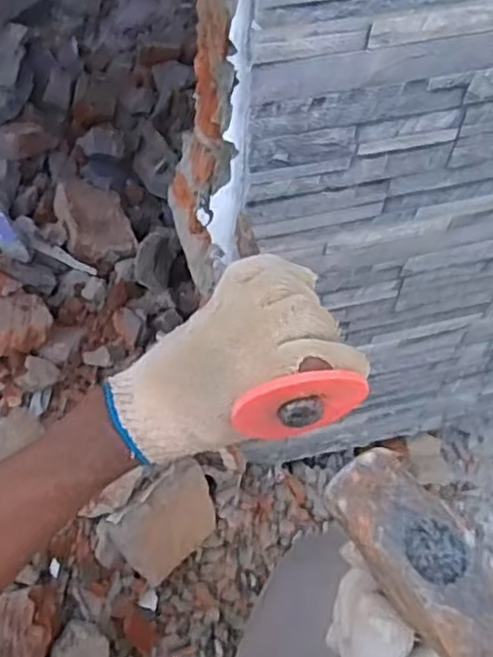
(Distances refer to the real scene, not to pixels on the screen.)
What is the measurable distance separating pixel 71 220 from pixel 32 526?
1.976 ft

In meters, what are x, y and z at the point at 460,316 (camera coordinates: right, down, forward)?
(0.224, -0.014, 0.734)

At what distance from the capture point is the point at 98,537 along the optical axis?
77.6 centimetres

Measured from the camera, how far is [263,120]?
0.436 metres

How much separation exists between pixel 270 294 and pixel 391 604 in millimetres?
171

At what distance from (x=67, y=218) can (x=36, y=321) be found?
0.197 metres

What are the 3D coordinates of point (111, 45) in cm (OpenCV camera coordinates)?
(-28.4, -59.5, 140.9)

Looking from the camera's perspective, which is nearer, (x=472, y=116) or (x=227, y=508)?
(x=472, y=116)

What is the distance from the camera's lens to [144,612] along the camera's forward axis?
77.9cm

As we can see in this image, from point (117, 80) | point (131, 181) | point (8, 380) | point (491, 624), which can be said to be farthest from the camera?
point (117, 80)

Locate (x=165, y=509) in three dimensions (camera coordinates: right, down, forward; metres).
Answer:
(-0.090, 0.200, 0.785)

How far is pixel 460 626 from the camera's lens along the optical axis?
0.950ft

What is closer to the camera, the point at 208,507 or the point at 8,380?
the point at 8,380

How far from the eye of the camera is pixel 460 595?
29.5cm

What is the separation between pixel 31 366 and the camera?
0.766m

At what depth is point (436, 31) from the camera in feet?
1.346

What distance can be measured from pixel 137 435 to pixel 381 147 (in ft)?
0.847

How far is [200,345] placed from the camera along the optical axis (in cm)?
41.3

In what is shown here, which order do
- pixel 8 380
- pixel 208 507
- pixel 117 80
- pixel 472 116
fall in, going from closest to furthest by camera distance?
pixel 472 116 → pixel 8 380 → pixel 208 507 → pixel 117 80

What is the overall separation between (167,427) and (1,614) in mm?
401

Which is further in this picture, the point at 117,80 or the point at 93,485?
the point at 117,80

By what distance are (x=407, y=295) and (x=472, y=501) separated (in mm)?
471

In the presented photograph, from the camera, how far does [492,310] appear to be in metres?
0.736
